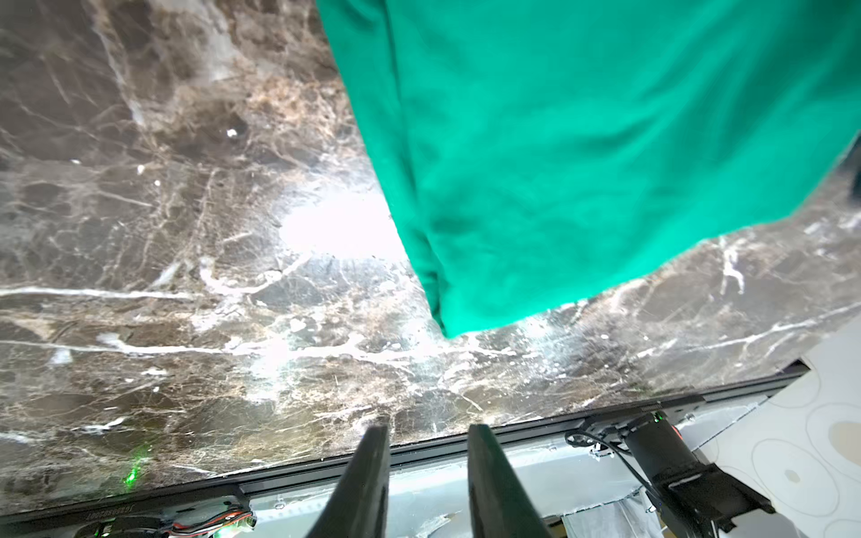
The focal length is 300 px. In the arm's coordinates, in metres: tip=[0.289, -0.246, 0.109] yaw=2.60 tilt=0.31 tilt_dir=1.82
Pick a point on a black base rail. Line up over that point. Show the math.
Black base rail: at (107, 511)
Where the gripper would land: (387, 248)
Offset right in the picture ~ -0.271 m
Offset up in the picture ~ -0.227 m
Picture right, in the arm's axes = (cos(yaw), sin(yaw)) = (cos(2.60), sin(2.60)) = (-0.857, 0.516)
Picture up, in the arm's axes = (-sin(yaw), cos(yaw)) = (-0.516, -0.857)
Move = offset right * picture right + offset up * picture up = -0.271 * (-0.857, 0.516) + (-0.227) * (-0.516, -0.857) = (0.349, 0.055) m
Target = tip + move = (0.289, -0.246) + (0.349, 0.055) = (0.638, -0.191) m
Distance to move = sqrt(0.349**2 + 0.055**2) = 0.353 m
Lined up before the move (within 0.02 m)? 0.353 >= 0.02, so no
